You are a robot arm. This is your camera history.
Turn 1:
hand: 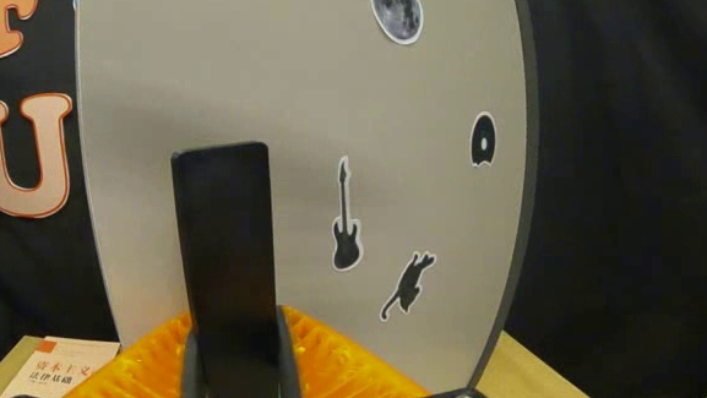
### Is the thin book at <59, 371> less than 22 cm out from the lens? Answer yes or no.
no

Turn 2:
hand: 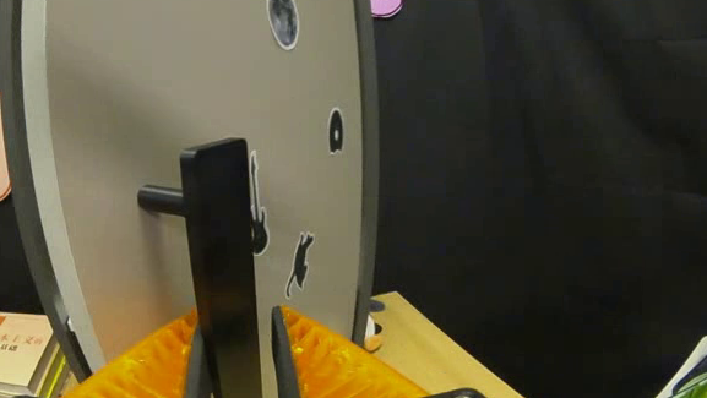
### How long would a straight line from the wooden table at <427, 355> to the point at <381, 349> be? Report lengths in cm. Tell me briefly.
Looks like 10.5 cm.

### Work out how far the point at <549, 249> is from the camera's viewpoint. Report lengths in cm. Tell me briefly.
Approximately 108.5 cm.

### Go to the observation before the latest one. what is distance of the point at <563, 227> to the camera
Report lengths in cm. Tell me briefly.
108.9 cm from the camera.

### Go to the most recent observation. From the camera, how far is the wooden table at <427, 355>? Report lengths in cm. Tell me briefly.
The depth is 79.2 cm.

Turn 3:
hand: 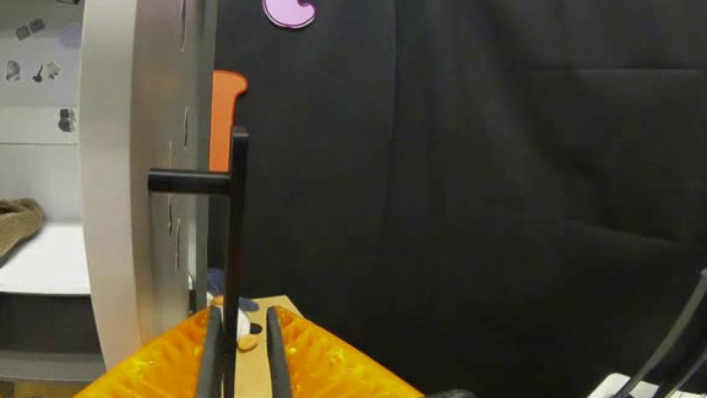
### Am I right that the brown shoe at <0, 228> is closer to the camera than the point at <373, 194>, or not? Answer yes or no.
yes

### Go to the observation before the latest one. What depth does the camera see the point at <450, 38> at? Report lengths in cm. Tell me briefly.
Somewhere near 105.0 cm.

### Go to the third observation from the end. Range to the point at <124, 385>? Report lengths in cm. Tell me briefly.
Roughly 8.8 cm.

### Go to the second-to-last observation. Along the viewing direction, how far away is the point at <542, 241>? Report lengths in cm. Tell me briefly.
Around 110.0 cm.

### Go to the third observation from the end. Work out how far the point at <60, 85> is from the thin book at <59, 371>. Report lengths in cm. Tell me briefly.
Close to 61.8 cm.

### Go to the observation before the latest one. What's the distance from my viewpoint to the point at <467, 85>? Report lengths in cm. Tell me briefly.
I'd say 109.8 cm.

